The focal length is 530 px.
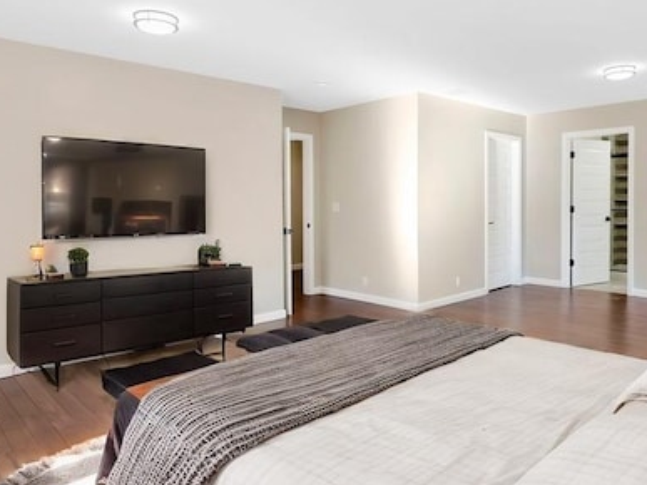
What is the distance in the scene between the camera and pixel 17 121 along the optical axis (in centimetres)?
409

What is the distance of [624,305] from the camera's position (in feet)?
19.1

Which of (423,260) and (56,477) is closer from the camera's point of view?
(56,477)

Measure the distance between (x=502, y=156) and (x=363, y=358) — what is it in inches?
219

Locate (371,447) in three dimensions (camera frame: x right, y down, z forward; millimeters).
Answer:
(141, 567, 1488)

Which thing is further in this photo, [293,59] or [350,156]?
[350,156]

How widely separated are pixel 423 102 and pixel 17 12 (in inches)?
148

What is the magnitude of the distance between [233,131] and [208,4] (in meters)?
2.01

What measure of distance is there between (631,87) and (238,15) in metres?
4.36

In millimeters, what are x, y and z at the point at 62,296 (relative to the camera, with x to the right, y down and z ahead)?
(-1768, 364, 3865)

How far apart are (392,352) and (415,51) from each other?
8.77 feet

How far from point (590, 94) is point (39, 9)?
5342 millimetres

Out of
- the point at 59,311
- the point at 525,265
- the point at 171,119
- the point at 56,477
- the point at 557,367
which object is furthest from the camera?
the point at 525,265

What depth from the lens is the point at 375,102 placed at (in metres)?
6.11

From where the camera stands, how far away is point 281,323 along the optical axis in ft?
18.1

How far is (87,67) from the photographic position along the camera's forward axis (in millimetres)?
4360

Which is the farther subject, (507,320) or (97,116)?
(507,320)

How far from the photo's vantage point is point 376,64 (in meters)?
4.48

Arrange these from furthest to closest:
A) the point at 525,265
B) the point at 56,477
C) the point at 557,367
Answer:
the point at 525,265
the point at 56,477
the point at 557,367

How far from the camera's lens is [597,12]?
3143mm

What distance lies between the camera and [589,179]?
23.1ft

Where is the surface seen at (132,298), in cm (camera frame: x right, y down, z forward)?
(-140, 41, 415)

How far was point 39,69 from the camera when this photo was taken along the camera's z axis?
4.15 metres
